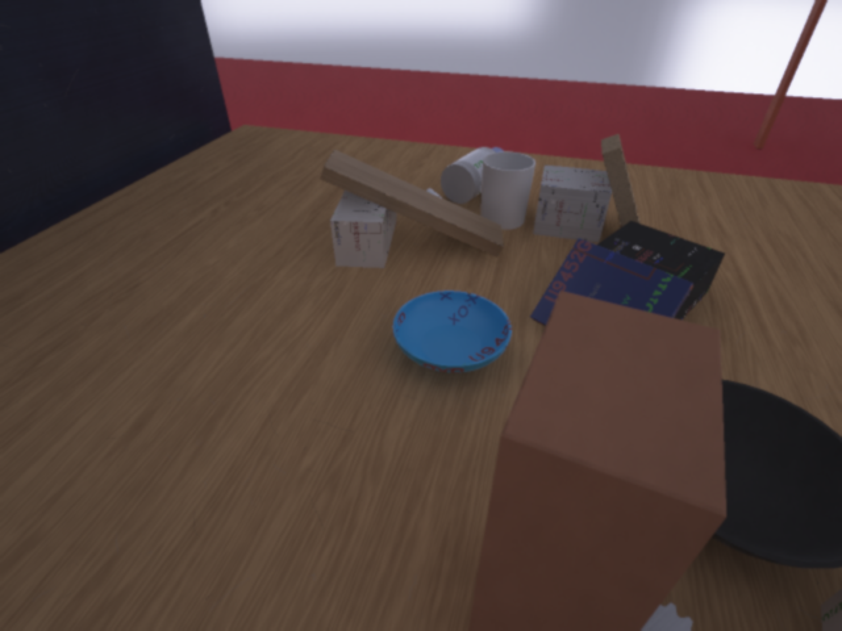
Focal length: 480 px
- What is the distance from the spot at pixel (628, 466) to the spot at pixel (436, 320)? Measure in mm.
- approx. 290 millimeters
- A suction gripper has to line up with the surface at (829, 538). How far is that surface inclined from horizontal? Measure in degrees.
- approx. 48°
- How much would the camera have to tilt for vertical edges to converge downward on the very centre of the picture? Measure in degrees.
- approx. 52°
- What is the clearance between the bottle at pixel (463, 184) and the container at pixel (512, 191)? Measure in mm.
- approx. 16 millimeters
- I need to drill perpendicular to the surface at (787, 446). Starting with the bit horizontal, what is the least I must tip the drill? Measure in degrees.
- approx. 44°
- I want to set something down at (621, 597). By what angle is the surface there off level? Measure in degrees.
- approx. 90°
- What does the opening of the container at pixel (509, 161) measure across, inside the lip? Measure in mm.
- approx. 52 millimeters
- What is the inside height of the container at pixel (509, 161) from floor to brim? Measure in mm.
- approx. 64 millimeters
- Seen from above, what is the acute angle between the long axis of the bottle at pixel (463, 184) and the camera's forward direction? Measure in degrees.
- approx. 34°
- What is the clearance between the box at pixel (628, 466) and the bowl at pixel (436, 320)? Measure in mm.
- approx. 102 millimeters
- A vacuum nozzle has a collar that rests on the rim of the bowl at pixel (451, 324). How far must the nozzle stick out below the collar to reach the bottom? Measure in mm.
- approx. 19 millimeters
